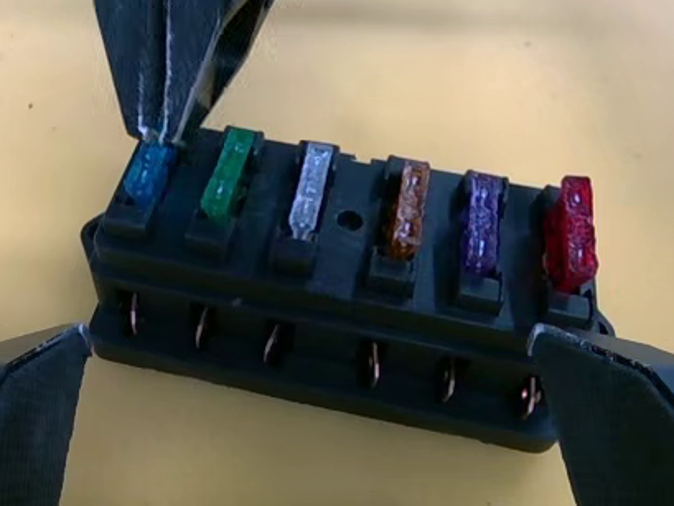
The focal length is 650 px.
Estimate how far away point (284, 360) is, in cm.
12.6
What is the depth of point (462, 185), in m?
0.12
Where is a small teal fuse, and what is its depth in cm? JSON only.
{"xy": [154, 159], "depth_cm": 12.0}
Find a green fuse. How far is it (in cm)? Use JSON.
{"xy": [219, 200], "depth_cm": 11.6}
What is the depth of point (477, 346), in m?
0.11
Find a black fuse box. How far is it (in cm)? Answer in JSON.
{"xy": [322, 322], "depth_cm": 11.6}
